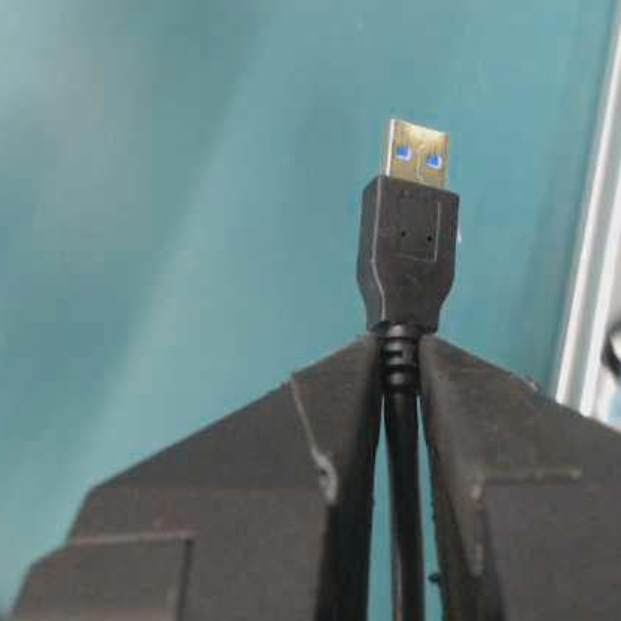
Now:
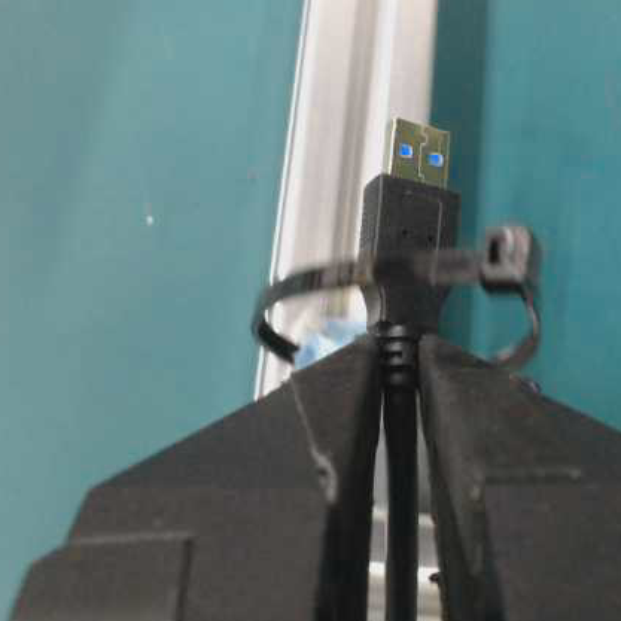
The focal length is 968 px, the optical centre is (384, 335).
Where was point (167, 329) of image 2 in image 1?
[473, 343]
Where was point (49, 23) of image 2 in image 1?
[381, 50]
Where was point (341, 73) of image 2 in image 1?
out of view
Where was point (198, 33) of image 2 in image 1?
[513, 69]
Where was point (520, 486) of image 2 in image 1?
on the gripper
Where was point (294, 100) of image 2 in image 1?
[603, 139]
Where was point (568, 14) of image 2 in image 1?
out of view
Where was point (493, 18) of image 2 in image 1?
out of view
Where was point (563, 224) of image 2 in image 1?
out of view
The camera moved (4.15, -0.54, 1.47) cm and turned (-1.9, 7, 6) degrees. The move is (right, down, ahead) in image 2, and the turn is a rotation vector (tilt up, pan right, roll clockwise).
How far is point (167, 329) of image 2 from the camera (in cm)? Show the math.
Same point in image 1: (473, 343)
Lens distortion: small
Corrected for the turn = (473, 343) rotated by (1.9, -7, -6) degrees = (353, 308)
Shift in x = 353 - 167 = 186 px
Pixels from centre = 353 - 384 = -31 px
Depth = (focal length * move right - pixels from centre * move ahead) / shift = (968 * 4.15 - (-31) * 1.47) / 186 = (4017.2 - (-45.57)) / 186 = 4062.77 / 186 = 21.8 cm
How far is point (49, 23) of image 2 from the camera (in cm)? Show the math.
Same point in image 1: (381, 50)
Lens distortion: small
Corrected for the turn = (381, 50) rotated by (1.9, -7, -6) degrees = (229, 20)
Shift in x = 229 - 49 = 180 px
Pixels from centre = 229 - 384 = -155 px
Depth = (focal length * move right - pixels from centre * move ahead) / shift = (968 * 4.15 - (-155) * 1.47) / 180 = (4017.2 - (-227.85)) / 180 = 4245.05 / 180 = 23.6 cm
